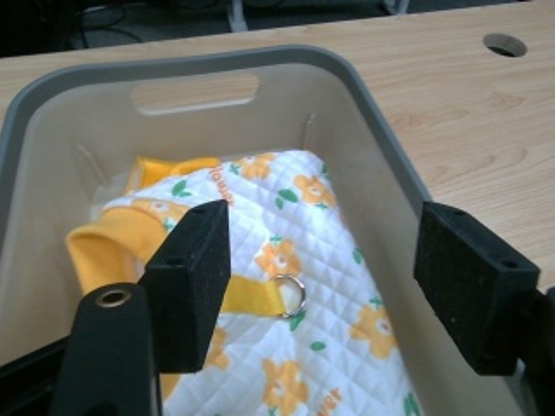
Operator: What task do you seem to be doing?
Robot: Picking a fabric item from a bin
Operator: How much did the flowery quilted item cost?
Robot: I can't tell its price from the photo.
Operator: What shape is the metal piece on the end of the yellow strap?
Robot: It is a round ring.
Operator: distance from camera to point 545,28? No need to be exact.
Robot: Approximately 45 cm
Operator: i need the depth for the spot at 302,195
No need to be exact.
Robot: Approximately 23 cm
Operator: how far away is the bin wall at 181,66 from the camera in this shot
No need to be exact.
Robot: Approximately 23 cm
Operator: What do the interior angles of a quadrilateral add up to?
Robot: They add up to 360 degrees.
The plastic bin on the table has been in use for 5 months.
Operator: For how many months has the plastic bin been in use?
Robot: The plastic bin has been in use for 5 months.
